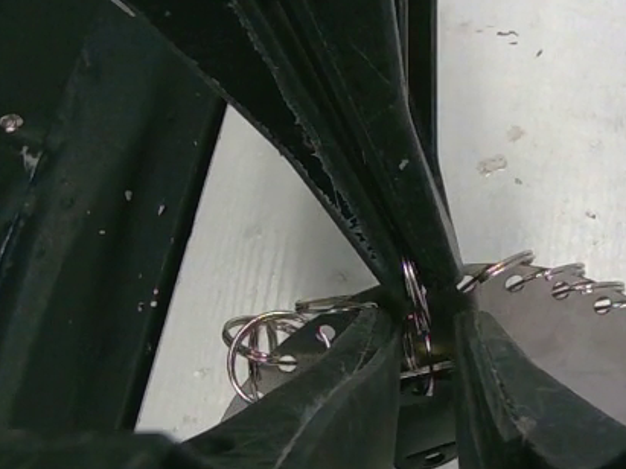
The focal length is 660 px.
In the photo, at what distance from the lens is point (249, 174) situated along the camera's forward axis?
10.40 inches

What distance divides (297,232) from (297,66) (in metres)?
0.144

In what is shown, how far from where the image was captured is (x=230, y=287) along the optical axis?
0.248m

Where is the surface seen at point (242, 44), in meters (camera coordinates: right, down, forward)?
(-0.010, -0.029, 0.107)

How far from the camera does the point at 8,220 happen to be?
0.272 metres

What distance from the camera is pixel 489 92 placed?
10.22 inches

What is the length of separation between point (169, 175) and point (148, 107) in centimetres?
3.3

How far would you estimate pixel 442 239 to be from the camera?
0.125 m

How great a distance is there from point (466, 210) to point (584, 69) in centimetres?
8.0

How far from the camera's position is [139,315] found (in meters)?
0.250

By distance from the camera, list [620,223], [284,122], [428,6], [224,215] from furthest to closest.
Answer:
1. [224,215]
2. [620,223]
3. [428,6]
4. [284,122]

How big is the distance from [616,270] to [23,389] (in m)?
0.211

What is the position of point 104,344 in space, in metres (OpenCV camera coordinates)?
(-0.071, 0.039, 0.248)

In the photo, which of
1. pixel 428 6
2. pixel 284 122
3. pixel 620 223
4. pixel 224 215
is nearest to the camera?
pixel 284 122

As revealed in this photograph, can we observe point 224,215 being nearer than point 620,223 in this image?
No

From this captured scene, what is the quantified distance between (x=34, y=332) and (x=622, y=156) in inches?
8.86

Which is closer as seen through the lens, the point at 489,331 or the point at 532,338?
the point at 489,331

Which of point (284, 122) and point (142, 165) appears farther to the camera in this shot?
point (142, 165)

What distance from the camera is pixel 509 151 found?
248 millimetres

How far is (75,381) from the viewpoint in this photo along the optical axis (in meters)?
0.245

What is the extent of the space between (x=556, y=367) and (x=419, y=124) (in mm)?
69

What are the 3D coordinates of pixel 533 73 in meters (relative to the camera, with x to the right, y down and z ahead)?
(0.090, -0.066, 0.259)

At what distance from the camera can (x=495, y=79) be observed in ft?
0.856
